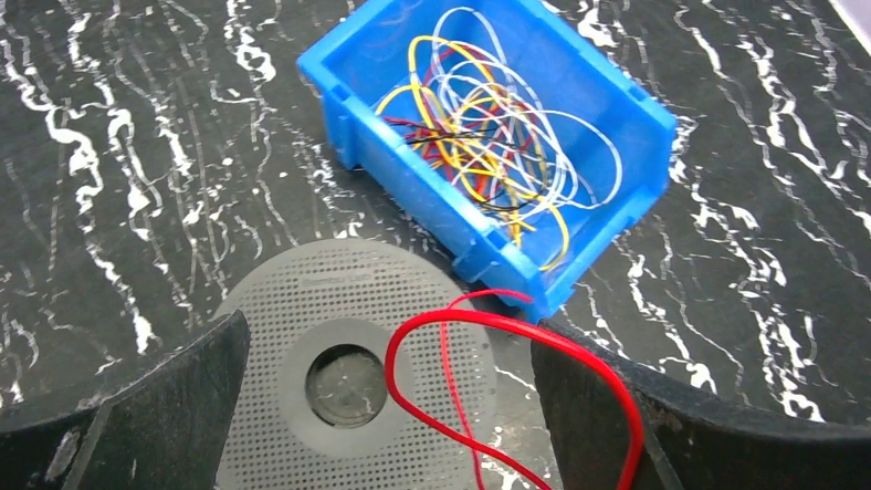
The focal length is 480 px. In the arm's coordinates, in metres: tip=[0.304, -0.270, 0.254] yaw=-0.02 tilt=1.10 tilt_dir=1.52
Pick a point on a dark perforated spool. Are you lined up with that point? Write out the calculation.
Dark perforated spool: at (310, 441)
Going straight down, the gripper lands at: (372, 353)
Error right in the picture ≈ -0.039 m
Error up in the picture ≈ -0.056 m
Picture right, in the arm's axes = (cos(yaw), sin(yaw)) = (cos(-0.02), sin(-0.02)) = (1.000, -0.020)
Picture up, in the arm's axes = (-sin(yaw), cos(yaw)) = (0.020, 1.000)
Move = error right × picture right + error up × picture up = -0.039 × (1.000, -0.020) + (-0.056) × (0.020, 1.000) = (-0.040, -0.055) m
New position = tip + move = (0.304, -0.270) + (-0.040, -0.055) = (0.264, -0.325) m
Length of the move = √((-0.040)² + (-0.055)²) = 0.068 m
Lined up (within 0.02 m)? 0.068 ≥ 0.02, so no
